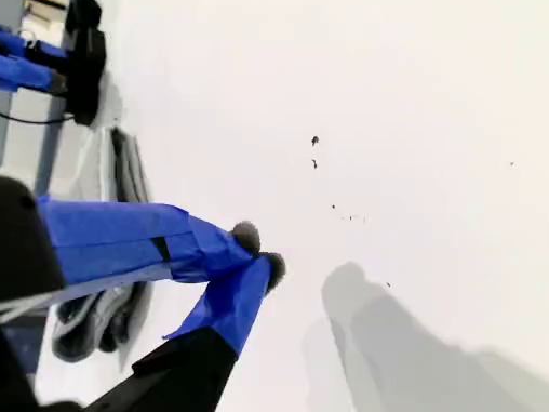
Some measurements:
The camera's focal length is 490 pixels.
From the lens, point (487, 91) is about 11.3 cm away.
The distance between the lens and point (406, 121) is 13.5 cm.
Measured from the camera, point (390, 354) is 12.7 cm away.
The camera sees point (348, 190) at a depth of 15.3 cm.
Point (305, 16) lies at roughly 19.4 cm from the camera.
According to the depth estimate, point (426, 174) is 12.6 cm from the camera.
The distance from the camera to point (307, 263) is 16.5 cm.
